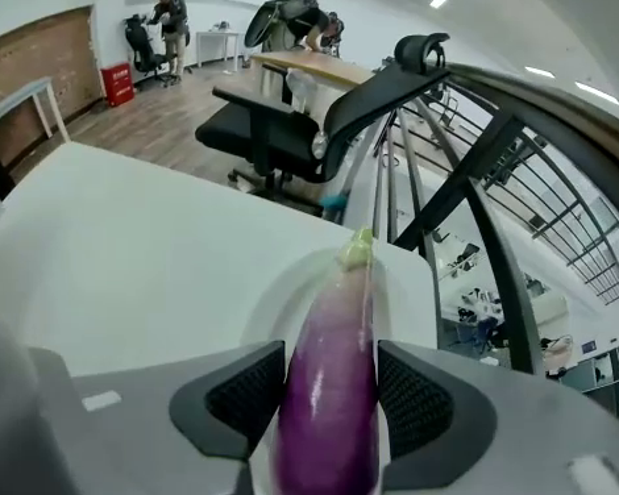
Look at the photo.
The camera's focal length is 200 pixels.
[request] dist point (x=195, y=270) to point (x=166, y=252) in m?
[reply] About 0.032 m
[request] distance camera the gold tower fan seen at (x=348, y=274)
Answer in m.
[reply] No gold tower fan in view
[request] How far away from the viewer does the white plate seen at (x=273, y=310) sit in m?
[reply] About 0.135 m
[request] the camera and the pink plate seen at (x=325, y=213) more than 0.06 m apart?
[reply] Pink plate not visible
